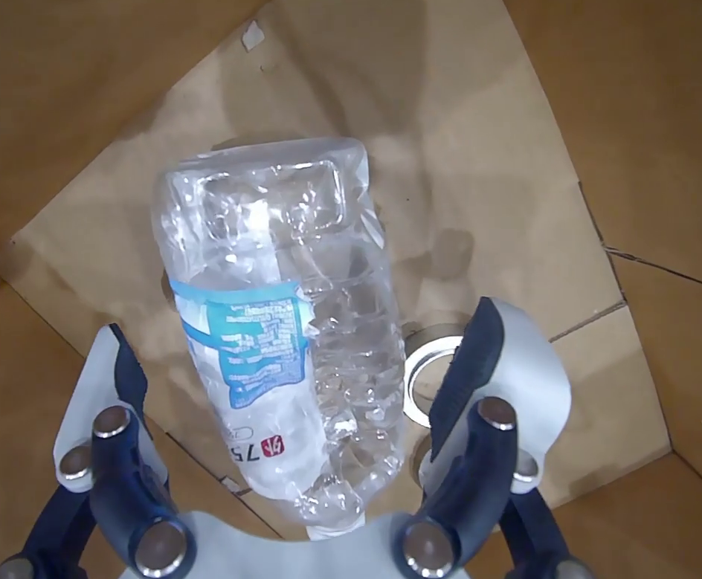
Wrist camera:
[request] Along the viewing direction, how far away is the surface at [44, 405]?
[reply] 5.2 in.
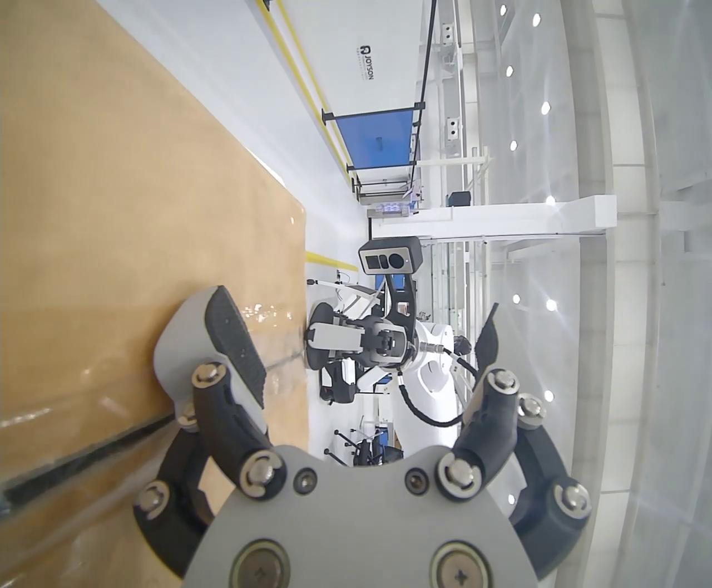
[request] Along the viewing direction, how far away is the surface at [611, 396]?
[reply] 151.9 in.
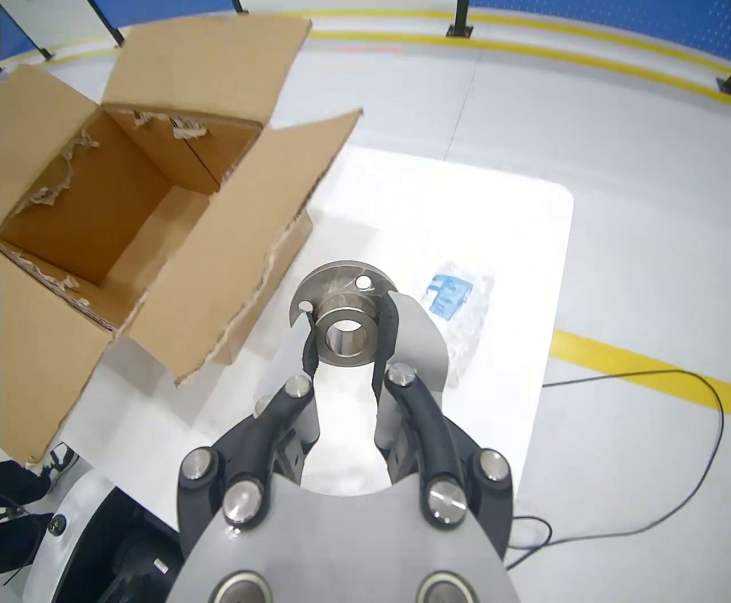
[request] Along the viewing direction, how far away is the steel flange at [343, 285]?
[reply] 5.1 in.
